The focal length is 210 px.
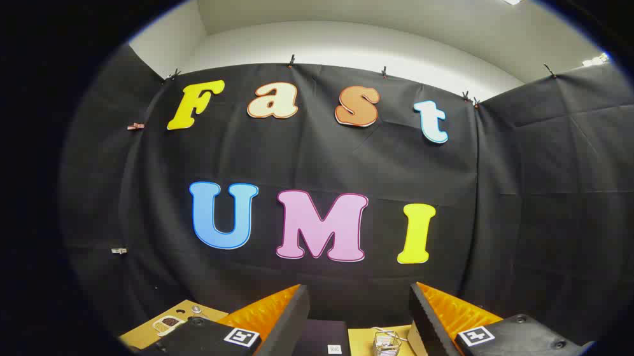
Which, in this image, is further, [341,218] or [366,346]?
[341,218]

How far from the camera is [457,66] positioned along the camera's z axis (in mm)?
1100

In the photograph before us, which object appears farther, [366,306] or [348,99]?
[348,99]

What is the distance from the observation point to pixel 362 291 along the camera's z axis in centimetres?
69.7

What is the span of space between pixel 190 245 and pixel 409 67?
64.85 inches

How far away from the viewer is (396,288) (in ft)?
2.274

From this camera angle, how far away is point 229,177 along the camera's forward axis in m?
0.832

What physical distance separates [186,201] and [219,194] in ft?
0.627

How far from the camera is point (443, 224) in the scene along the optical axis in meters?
0.774

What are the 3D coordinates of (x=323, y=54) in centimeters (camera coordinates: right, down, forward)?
(-0.9, -85.8, 105.6)

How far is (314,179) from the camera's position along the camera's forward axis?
0.825 metres

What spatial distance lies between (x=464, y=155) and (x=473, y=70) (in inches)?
39.28

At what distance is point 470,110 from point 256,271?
1549 millimetres

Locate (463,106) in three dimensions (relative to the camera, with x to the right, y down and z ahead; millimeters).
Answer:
(872, -559, 999)

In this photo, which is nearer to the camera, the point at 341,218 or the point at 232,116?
the point at 341,218

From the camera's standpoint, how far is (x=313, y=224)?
0.776 metres

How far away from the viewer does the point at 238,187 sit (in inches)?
32.30

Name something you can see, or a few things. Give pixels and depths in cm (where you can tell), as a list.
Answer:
- small wire basket [386, 346]
- black toaster oven [322, 355]: 27.1 cm
- small packet [169, 324]
